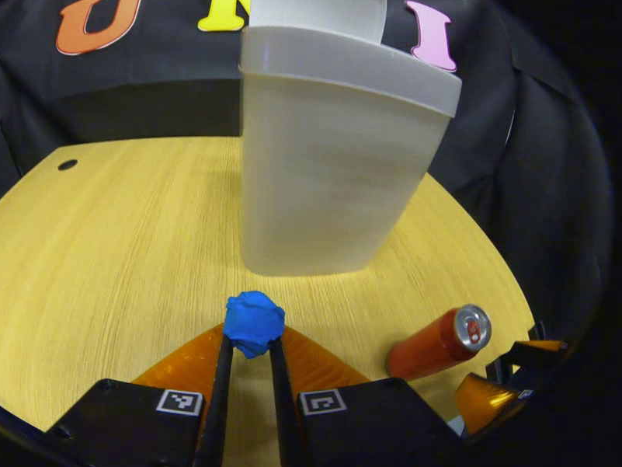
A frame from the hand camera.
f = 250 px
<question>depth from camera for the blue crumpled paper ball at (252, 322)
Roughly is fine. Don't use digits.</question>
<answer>five inches</answer>
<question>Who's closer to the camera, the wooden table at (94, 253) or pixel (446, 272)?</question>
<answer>the wooden table at (94, 253)</answer>
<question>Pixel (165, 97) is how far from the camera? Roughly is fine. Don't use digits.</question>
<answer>sixteen inches</answer>
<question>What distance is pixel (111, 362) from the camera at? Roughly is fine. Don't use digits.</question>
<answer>six inches</answer>
